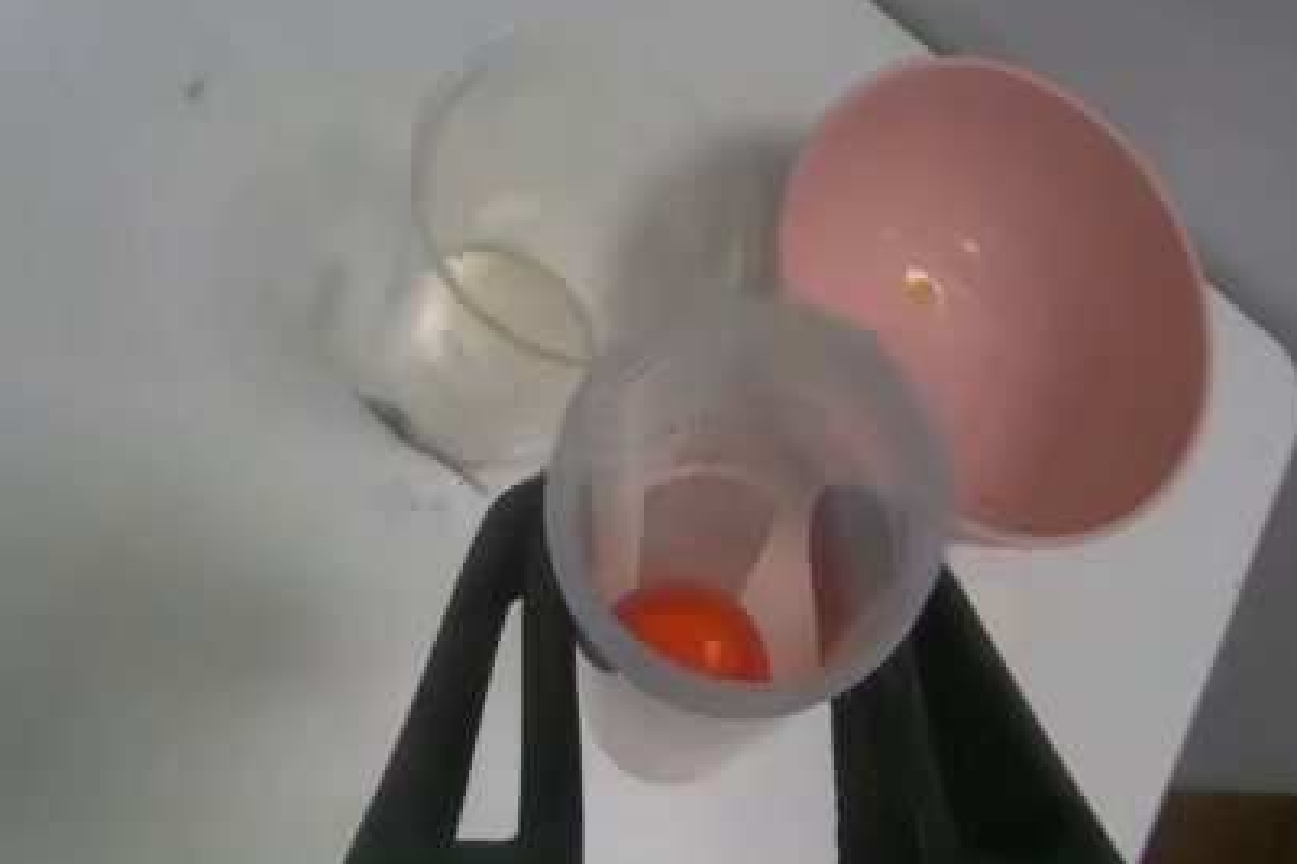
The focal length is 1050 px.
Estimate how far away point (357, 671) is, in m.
0.300
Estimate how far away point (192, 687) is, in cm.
28.6
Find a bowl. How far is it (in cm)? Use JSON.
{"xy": [981, 231], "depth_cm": 35.9}
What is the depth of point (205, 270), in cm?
30.5
